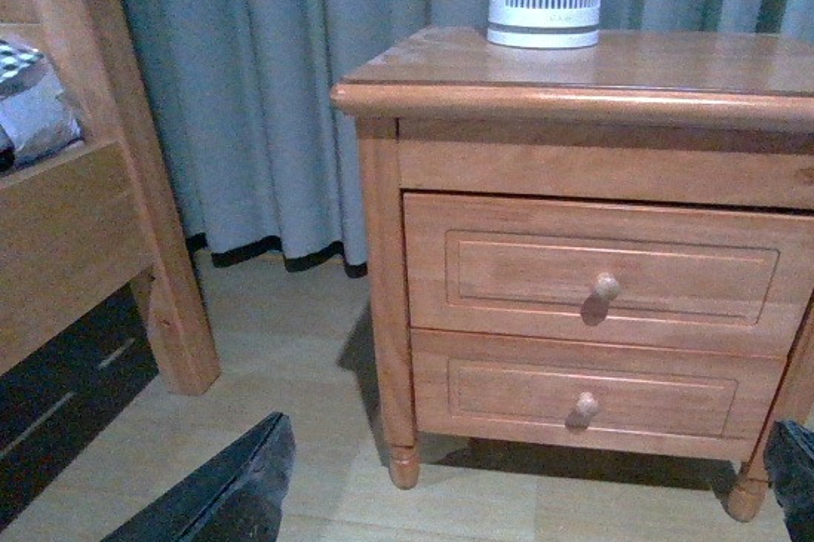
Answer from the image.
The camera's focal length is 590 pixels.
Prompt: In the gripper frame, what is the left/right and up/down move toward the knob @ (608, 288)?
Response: 0.109 m to the right, 0.169 m down

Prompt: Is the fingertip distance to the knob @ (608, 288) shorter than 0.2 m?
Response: no

